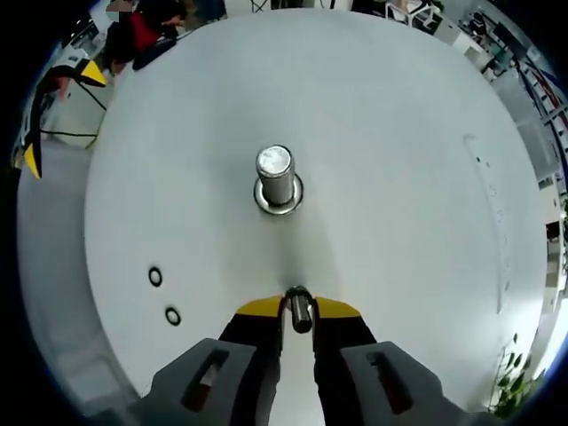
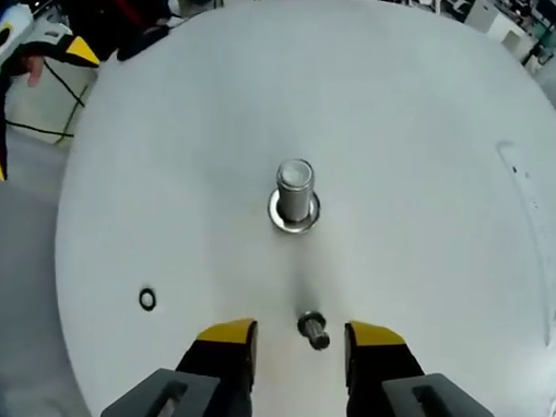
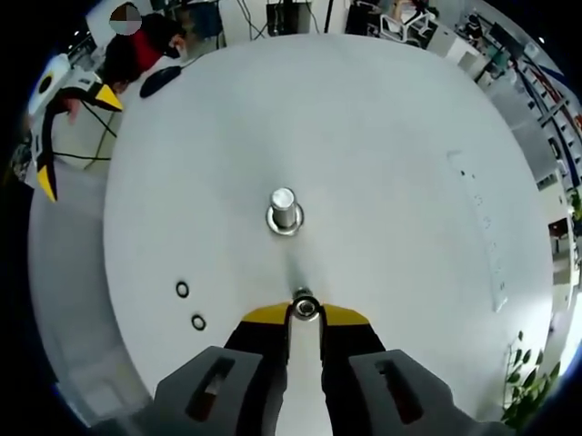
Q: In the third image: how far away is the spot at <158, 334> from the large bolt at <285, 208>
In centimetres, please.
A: Approximately 21.9 cm.
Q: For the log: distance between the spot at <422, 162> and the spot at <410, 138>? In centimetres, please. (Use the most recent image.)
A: It's about 4.2 cm.
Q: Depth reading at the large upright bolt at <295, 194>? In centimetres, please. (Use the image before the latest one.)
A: About 11.7 cm.
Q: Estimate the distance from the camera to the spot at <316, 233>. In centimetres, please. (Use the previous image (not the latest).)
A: Roughly 16.9 cm from the viewpoint.
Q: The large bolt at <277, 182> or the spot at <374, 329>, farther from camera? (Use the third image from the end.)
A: Looks like the spot at <374, 329>.
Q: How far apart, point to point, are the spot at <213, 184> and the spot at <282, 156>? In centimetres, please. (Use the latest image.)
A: Approximately 8.7 cm.
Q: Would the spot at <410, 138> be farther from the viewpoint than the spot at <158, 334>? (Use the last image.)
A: yes
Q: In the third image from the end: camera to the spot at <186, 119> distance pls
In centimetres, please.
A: Somewhere near 16.7 cm.
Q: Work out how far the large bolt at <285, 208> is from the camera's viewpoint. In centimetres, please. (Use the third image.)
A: Estimated at 13.4 cm.
